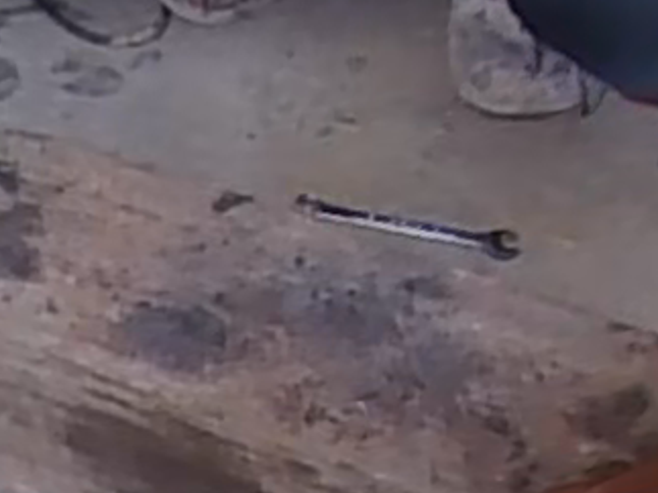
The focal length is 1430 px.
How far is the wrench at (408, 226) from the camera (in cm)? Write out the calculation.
Edge pixels: (302, 209), (519, 247)
Physical span across the view ≈ 15.8 cm
Apparent span = √((519 − 302)² + (247 − 209)²) = 220 px
Distance = focal length × physical span ÷ apparent span = 1430 × 15.8 ÷ 220 = 102.7 cm
